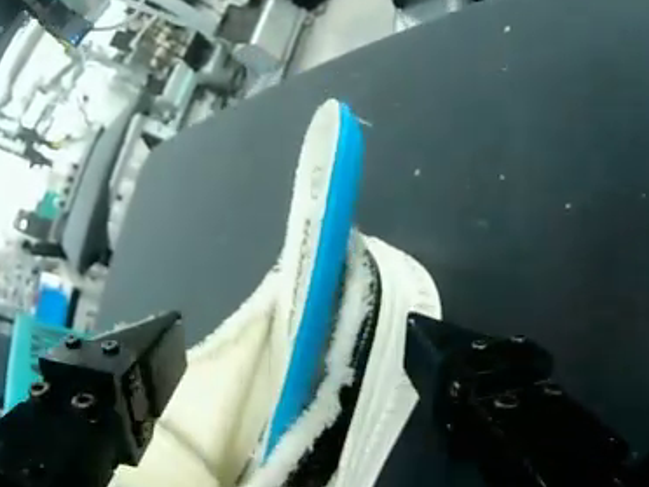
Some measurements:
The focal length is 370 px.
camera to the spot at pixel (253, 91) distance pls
193.0cm

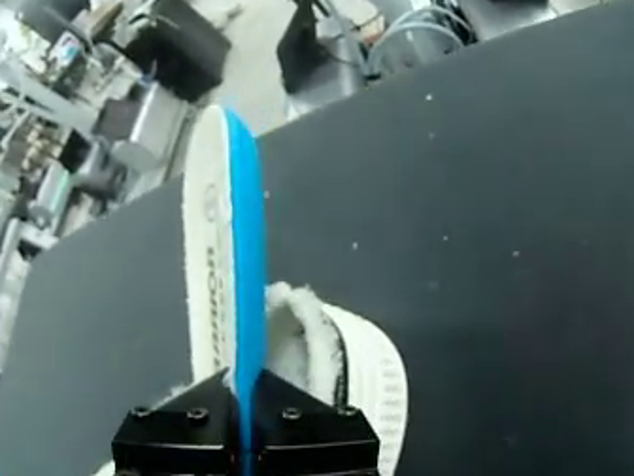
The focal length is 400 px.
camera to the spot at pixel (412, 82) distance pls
24.0cm

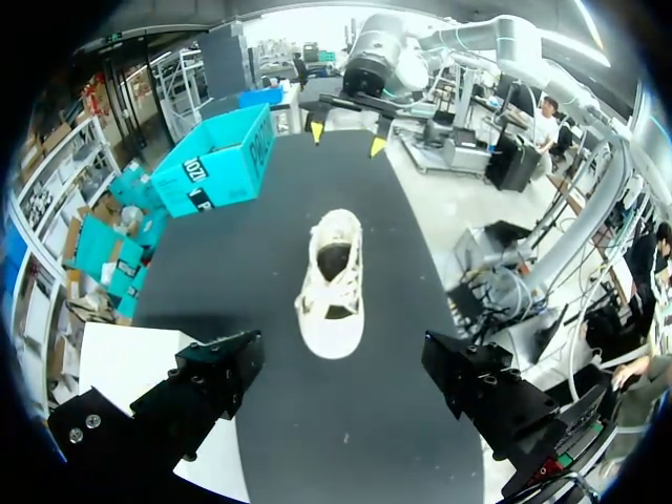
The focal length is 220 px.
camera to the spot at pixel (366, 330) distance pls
34.1cm

